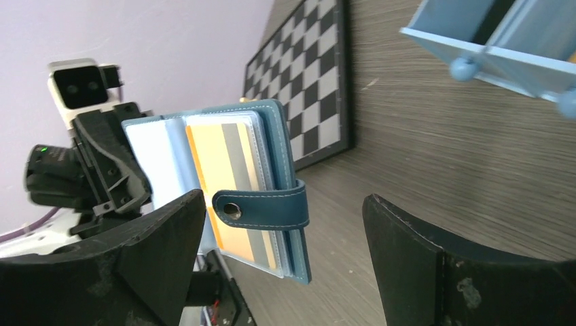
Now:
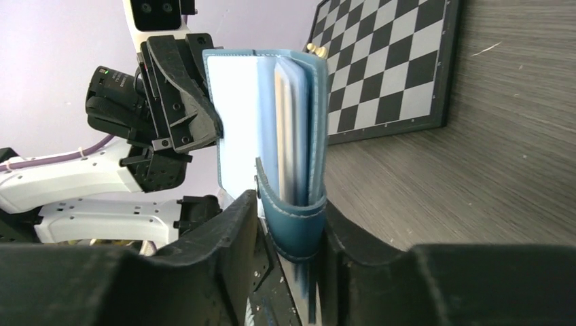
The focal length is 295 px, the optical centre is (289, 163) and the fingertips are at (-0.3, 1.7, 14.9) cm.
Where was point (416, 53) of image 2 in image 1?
[323, 93]
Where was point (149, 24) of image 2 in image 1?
[77, 102]
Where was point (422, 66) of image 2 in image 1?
[328, 103]
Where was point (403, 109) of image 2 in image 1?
[320, 139]
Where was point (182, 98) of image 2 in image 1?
[116, 163]
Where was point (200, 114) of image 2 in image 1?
[131, 175]
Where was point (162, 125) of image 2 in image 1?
[102, 191]
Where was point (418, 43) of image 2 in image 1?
[323, 86]
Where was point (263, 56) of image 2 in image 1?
[170, 118]
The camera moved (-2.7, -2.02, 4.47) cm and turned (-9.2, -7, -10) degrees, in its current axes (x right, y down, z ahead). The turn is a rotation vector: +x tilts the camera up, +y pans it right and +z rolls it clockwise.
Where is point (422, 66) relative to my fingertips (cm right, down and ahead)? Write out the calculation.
Same point in image 1: (328, 103)
Lens distortion: small
Without the rotation = (328, 103) rotated by (9.2, 7, 10) degrees = (383, 61)
Disparity in x = 383 - 422 = -39 px
Pixels from centre = 383 - 289 = 94 px
Depth = (focal length · move right - pixels from centre · move ahead) / disparity = (295 · (-2.7) - 94 · 4.47) / (-39) = (-796.5 - 420.18) / (-39) = -1216.68 / (-39) = 31.2 cm
Right of the camera ≈ 14.3 cm
Down from the camera ≈ -10.5 cm
From the fingertips = (right, down, depth) - fingertips = (14.3, -10.5, 31.2) - (-0.3, 1.7, 14.9) = (14.6, -12.2, 16.3) cm
Between the fingers? no
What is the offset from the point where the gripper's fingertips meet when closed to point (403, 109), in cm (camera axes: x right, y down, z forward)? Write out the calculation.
Same point in image 1: (320, 139)
Lens distortion: small
Without the rotation = (320, 139) rotated by (9.2, 7, 10) degrees = (366, 99)
Disparity in x = 366 - 403 = -37 px
Pixels from centre = 366 - 289 = 77 px
Depth = (focal length · move right - pixels from centre · move ahead) / disparity = (295 · (-2.7) - 77 · 4.47) / (-37) = (-796.5 - 344.19) / (-37) = -1140.69 / (-37) = 30.8 cm
Right of the camera = (x - centre x) · depth / focal length = (403 - 289) · 30.8 / 295 = 11.9 cm
Down from the camera = (y - centre y) · depth / focal length = (109 - 163) · 30.8 / 295 = -5.6 cm
From the fingertips = (right, down, depth) - fingertips = (11.9, -5.6, 30.8) - (-0.3, 1.7, 14.9) = (12.2, -7.3, 15.9) cm
Between the fingers? no
